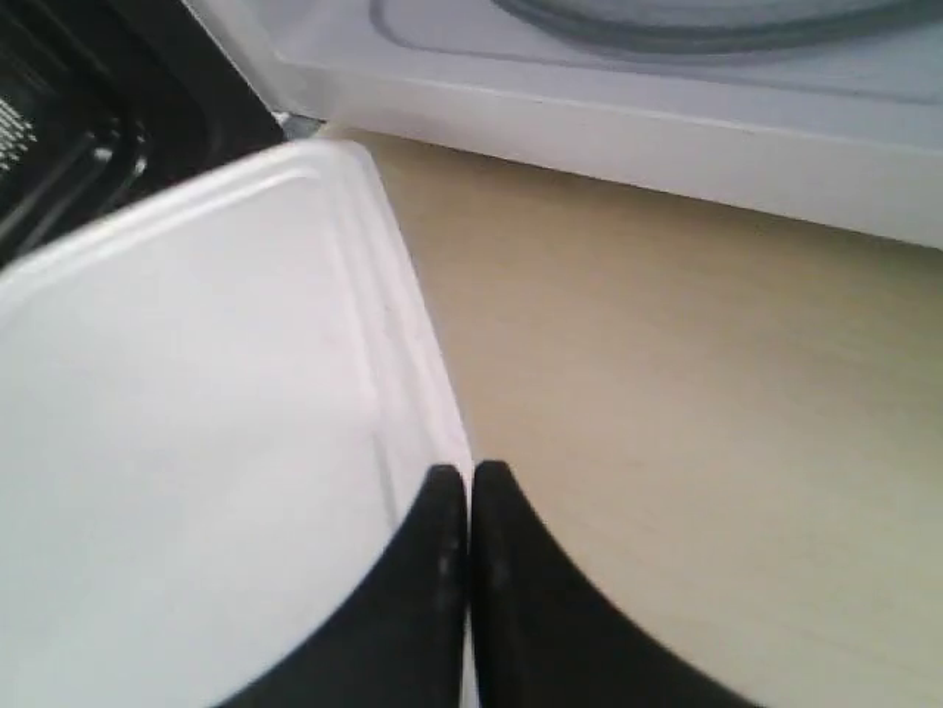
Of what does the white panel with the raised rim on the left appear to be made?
Plastic or coated metal

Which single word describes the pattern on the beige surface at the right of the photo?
Plain

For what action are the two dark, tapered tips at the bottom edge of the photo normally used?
Gripping

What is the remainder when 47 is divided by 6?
The remainder is 5.

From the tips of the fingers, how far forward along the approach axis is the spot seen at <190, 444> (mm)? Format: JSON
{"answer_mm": 96}

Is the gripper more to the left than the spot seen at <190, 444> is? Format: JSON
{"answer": false}

